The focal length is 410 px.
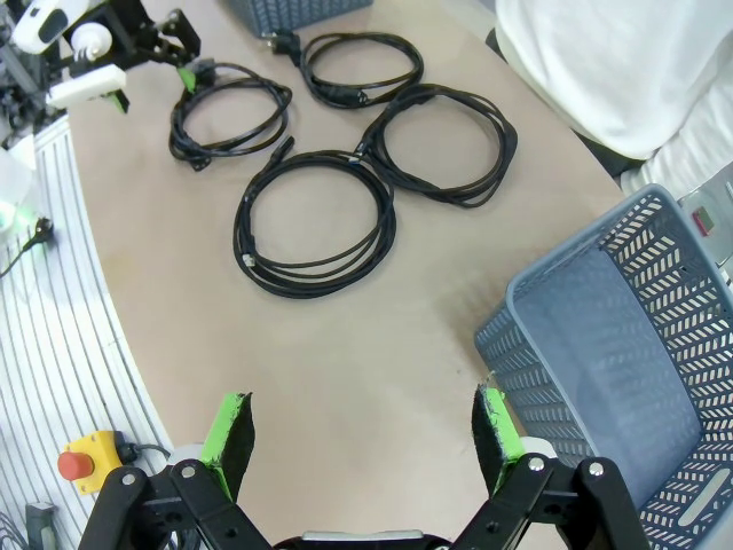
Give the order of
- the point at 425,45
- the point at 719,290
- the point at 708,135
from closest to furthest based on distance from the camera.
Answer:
the point at 719,290
the point at 708,135
the point at 425,45

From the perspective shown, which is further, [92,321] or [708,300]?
[92,321]

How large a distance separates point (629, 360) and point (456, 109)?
36.5 centimetres

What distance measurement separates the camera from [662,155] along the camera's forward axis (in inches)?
16.68

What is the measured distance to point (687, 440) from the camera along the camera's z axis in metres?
0.357

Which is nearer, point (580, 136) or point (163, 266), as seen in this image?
point (163, 266)

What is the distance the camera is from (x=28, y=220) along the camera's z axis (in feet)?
1.852

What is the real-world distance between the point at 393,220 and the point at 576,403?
26.9cm

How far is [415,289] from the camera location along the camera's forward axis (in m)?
0.409

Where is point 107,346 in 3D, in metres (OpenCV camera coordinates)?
(-0.380, 0.091, 0.518)

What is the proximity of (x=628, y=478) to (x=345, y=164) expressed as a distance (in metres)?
0.465

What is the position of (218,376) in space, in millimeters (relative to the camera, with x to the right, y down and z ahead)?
(-144, 89, 377)

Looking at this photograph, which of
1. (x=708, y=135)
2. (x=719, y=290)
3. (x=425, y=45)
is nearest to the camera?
(x=719, y=290)

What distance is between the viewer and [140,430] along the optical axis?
0.484m

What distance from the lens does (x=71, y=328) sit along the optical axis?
52.3 centimetres

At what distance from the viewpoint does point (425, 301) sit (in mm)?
406

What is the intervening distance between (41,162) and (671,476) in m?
1.130

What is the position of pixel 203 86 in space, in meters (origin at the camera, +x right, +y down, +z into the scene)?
(-0.215, -0.260, 0.473)

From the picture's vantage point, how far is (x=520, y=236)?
432 millimetres

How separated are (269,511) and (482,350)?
253mm

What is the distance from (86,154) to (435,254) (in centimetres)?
47.8

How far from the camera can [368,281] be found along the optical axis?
1.347 feet

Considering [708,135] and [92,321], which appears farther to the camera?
[92,321]
